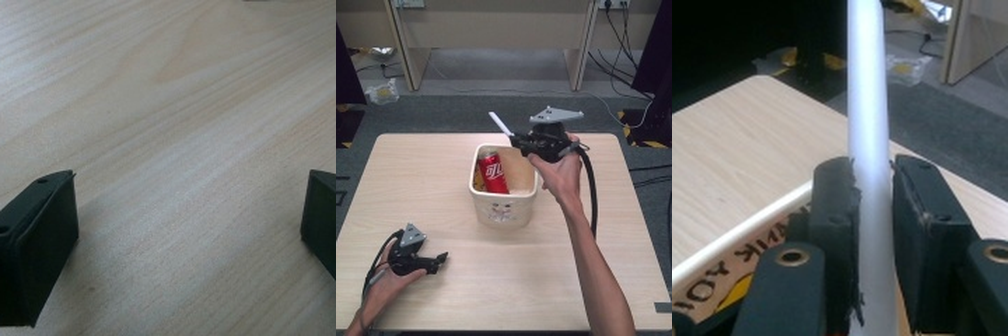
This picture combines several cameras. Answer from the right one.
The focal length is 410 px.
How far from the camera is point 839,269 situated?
76 millimetres

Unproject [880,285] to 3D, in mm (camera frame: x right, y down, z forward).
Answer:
(9, 25, 89)

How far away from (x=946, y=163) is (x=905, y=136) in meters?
0.197

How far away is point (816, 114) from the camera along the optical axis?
0.559 meters

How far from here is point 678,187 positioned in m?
0.460

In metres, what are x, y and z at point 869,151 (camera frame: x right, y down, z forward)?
(0.008, -0.004, 0.108)

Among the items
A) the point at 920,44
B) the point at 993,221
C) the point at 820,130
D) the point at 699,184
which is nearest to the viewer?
the point at 993,221

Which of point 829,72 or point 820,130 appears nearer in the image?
point 820,130

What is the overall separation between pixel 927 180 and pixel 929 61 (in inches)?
77.62

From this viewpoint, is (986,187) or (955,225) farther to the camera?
(986,187)

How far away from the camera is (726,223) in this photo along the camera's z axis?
421mm

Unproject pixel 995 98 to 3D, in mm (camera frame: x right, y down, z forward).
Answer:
(655, -291, 1731)

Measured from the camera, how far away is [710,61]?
1.202m

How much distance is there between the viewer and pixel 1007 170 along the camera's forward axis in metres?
1.423

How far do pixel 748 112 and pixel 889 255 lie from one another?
1.648 ft

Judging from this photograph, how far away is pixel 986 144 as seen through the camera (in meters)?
1.526

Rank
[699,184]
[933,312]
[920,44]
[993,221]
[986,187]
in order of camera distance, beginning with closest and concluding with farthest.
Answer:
[933,312], [993,221], [699,184], [986,187], [920,44]

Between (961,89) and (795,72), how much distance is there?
73.1 cm

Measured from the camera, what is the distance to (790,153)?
0.502 meters

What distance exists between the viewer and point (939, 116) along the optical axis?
1.648 meters

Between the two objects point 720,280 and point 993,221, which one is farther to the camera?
point 993,221

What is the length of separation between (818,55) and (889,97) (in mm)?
348

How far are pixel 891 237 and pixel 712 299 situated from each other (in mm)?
177
